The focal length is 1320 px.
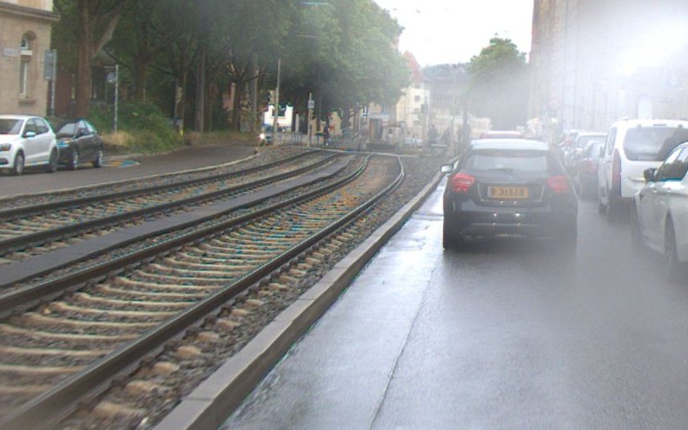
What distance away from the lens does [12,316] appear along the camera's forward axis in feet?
35.2

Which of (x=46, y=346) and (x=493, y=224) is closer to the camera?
(x=46, y=346)

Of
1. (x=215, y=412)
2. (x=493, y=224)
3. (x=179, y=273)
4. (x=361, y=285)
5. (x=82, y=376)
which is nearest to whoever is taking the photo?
(x=215, y=412)

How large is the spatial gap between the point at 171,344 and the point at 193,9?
71714 millimetres

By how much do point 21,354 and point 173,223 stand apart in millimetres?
9438

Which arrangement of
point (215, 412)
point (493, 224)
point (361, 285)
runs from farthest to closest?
point (493, 224) → point (361, 285) → point (215, 412)

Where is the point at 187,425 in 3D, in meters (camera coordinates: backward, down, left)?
(-6.40, 0.93, 0.72)

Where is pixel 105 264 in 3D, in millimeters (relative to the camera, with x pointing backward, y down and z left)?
(-14605, 492, 2515)

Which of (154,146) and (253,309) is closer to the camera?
(253,309)

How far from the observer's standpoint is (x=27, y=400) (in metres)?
8.04

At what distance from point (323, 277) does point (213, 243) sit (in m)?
4.19

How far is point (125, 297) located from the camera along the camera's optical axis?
12.6m

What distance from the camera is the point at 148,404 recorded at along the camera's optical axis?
7.58 m

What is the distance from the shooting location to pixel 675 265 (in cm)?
1323

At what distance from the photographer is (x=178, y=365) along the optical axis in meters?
8.76

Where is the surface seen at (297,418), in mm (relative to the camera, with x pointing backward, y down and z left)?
(-7147, 1018, 237)

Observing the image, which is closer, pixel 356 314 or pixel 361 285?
pixel 356 314

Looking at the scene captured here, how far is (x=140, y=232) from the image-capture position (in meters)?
17.5

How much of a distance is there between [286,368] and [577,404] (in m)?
2.07

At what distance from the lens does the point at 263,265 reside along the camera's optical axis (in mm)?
15391

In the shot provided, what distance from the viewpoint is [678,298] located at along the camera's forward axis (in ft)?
42.3

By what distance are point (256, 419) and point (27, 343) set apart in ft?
10.7

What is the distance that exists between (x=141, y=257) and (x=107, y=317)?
3489 mm
